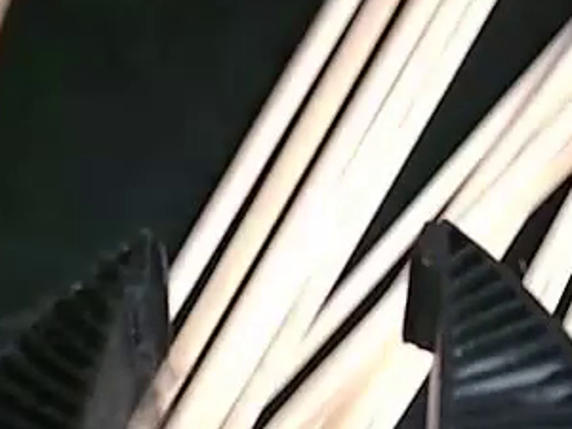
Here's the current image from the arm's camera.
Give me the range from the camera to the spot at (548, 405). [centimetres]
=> 10.0 cm
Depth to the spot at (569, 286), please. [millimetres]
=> 235 mm
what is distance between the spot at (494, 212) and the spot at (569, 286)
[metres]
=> 0.038 m
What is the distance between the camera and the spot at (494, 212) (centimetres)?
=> 21.2 cm
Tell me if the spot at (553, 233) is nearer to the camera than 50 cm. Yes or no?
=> yes
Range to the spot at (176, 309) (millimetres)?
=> 184 mm
